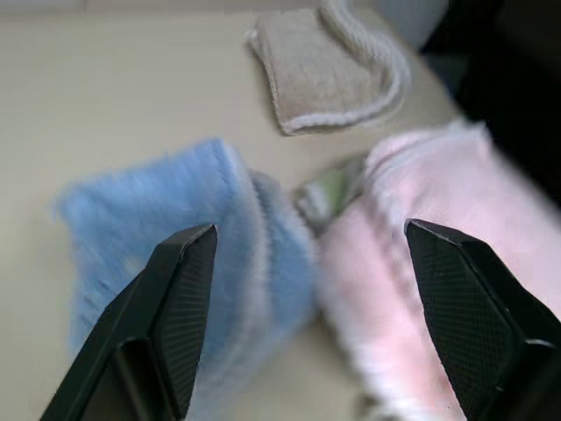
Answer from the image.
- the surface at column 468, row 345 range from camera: 71 mm
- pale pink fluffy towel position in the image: column 491, row 210
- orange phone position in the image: Not in frame
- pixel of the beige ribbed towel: column 329, row 65
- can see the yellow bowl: NO
